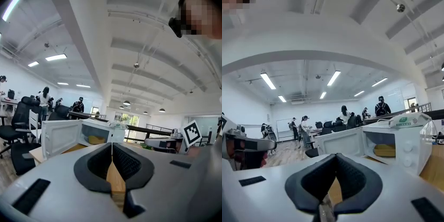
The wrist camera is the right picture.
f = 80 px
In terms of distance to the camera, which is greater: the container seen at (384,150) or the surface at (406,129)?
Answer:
The container seen at (384,150).
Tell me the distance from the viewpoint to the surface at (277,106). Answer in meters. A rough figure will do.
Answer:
5.46 meters.
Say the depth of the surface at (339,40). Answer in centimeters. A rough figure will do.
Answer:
124 centimeters.
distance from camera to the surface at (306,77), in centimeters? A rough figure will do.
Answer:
386 centimeters.
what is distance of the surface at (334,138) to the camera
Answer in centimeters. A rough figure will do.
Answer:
56 centimeters.
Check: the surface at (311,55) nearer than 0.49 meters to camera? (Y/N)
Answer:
N.
